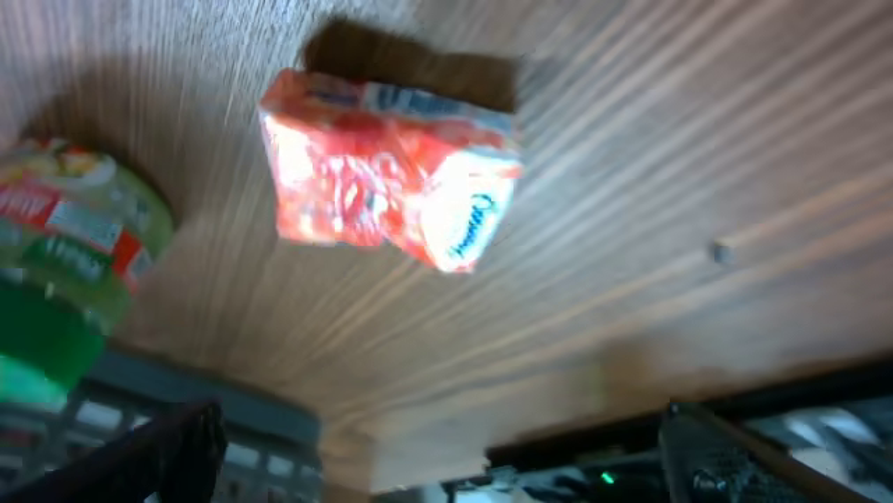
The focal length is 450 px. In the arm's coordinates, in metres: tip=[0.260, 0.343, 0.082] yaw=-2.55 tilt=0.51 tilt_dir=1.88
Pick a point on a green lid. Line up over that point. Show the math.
Green lid: pixel (50, 341)
Going straight down, the gripper lands at: (473, 211)
Offset right in the picture ≈ -0.134 m
Offset up in the picture ≈ -0.039 m
Picture right, in the arm's axes = (cos(yaw), sin(yaw)) = (cos(-2.55), sin(-2.55)) = (-0.830, -0.558)
Picture up, in the arm's axes = (-sin(yaw), cos(yaw)) = (0.558, -0.830)
Move = offset right × picture right + offset up × picture up = -0.134 × (-0.830, -0.558) + (-0.039) × (0.558, -0.830) = (0.089, 0.107) m
Goal = tip + move = (0.260, 0.343) + (0.089, 0.107) = (0.349, 0.450) m
Distance to move = √(0.089² + 0.107²) = 0.139 m
Lined up before moving (within 0.02 m)? 0.139 ≥ 0.02, so no
